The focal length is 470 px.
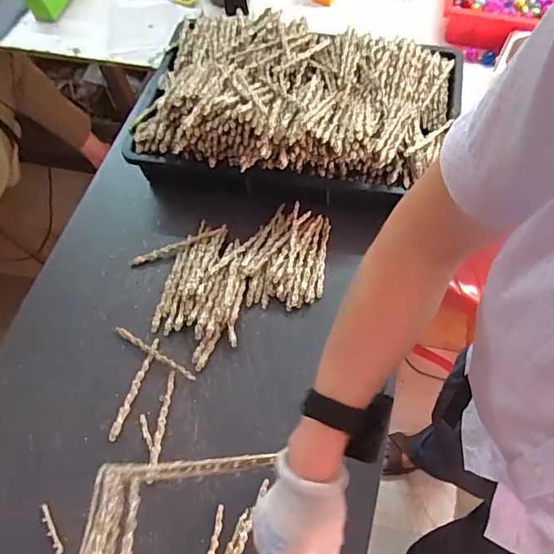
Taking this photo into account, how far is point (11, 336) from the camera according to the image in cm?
73.7

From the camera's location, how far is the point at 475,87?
38.89 inches

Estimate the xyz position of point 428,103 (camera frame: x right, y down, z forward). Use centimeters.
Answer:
(29.0, -32.2, 89.3)

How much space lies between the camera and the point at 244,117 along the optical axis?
2.538ft

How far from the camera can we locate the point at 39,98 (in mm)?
1531

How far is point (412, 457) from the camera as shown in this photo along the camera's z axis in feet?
3.927

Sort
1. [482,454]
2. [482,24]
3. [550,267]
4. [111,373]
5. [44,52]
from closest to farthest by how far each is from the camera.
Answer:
[550,267], [482,454], [111,373], [482,24], [44,52]

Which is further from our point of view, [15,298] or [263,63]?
[15,298]

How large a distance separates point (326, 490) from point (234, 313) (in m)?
0.395

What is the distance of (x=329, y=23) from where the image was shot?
1.173 metres

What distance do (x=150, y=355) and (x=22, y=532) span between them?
0.920ft

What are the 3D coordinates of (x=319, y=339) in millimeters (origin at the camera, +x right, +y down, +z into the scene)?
(68, 101, 726)

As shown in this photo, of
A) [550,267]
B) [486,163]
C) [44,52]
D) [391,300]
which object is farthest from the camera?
[44,52]

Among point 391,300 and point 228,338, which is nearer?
point 391,300

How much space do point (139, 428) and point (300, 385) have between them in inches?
9.28

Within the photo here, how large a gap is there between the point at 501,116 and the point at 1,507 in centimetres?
74.1

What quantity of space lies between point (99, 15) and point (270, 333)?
2.860 feet

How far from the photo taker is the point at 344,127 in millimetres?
794

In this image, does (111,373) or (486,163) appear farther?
(111,373)

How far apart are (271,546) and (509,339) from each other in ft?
0.893

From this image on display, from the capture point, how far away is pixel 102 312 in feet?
2.546

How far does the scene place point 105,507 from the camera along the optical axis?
1.486ft

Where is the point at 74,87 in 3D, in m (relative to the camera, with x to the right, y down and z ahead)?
(-0.758, -0.712, 1.983)
